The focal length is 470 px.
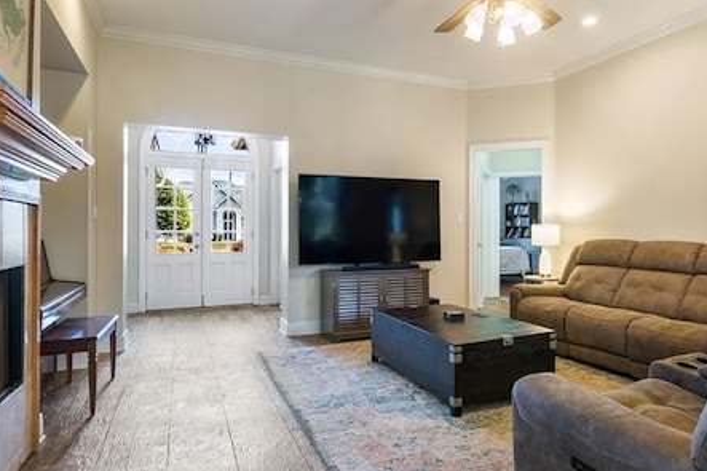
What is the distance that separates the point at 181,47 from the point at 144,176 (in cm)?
255

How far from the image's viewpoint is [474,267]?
19.0ft

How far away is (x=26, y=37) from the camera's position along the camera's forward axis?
2506 millimetres

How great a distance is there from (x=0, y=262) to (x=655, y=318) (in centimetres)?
399

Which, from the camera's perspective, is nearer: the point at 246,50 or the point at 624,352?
the point at 624,352

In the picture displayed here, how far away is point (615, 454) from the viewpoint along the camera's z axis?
1268 millimetres

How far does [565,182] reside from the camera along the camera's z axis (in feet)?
17.0

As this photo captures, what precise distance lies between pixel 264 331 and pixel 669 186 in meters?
4.38

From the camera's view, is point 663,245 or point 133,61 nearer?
point 663,245

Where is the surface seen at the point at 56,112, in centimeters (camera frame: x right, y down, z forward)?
(-236, -99, 407)

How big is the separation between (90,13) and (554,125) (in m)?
4.71

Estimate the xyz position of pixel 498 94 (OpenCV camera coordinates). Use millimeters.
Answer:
(1812, -1740, 5642)

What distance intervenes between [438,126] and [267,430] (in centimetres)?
413

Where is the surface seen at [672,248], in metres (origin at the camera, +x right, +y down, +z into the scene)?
(2.75, 0.11, 3.76)

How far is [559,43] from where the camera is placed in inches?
176

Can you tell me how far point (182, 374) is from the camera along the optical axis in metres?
3.86

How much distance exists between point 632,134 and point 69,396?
5.22 metres

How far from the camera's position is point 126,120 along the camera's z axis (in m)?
4.62

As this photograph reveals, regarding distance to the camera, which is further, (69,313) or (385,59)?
(385,59)

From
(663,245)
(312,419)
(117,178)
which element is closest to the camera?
(312,419)

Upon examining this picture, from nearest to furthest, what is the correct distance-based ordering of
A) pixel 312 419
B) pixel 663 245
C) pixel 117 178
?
pixel 312 419 → pixel 663 245 → pixel 117 178

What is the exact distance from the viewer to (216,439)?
2.66 m

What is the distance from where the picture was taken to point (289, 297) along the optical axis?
5.08 m
